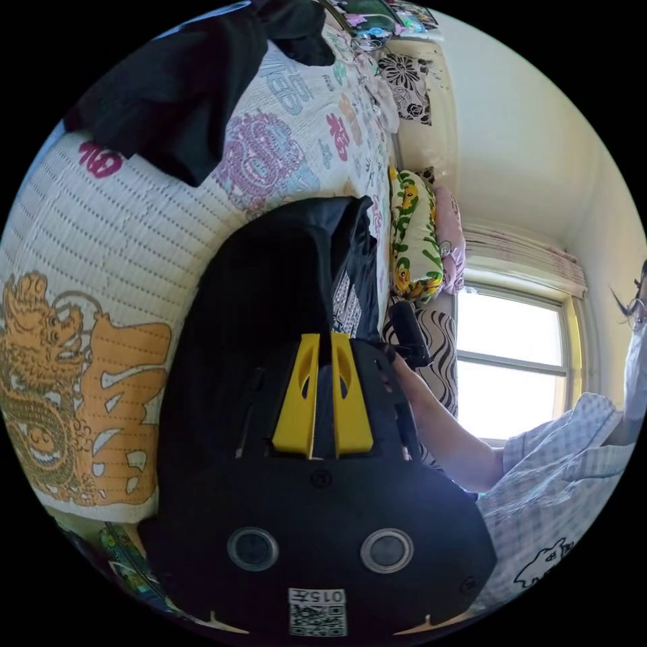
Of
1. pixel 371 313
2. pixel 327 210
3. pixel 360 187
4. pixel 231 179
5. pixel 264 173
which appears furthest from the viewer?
pixel 371 313

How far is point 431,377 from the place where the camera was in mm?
1054

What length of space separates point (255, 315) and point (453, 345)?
1369mm

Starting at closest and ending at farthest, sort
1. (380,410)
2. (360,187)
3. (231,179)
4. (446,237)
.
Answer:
(380,410) < (231,179) < (360,187) < (446,237)

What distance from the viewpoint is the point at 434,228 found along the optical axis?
3.519 feet

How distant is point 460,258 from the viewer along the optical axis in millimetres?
1053

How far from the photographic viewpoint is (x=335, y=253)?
13.05 inches

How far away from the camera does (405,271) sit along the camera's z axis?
1.083 meters

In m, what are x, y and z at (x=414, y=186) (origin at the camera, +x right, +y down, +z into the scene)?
(0.608, -0.980, 0.981)

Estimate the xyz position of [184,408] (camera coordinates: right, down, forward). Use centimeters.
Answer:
(-11.5, 6.4, 12.1)

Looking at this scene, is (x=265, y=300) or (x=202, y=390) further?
(x=265, y=300)

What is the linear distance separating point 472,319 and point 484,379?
590mm

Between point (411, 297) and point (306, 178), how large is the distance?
4.423 ft

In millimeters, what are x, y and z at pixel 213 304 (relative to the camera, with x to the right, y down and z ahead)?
(-92, -21, 140)

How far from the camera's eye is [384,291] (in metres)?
1.063

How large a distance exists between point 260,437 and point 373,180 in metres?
0.813

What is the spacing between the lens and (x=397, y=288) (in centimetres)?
125.8

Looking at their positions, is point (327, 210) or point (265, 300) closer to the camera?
point (265, 300)

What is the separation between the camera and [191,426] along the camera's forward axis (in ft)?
0.408

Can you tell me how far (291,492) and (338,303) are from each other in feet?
1.200

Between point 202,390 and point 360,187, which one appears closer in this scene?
point 202,390

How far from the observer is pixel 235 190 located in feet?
0.461

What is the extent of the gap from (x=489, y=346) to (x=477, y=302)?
46.5 centimetres
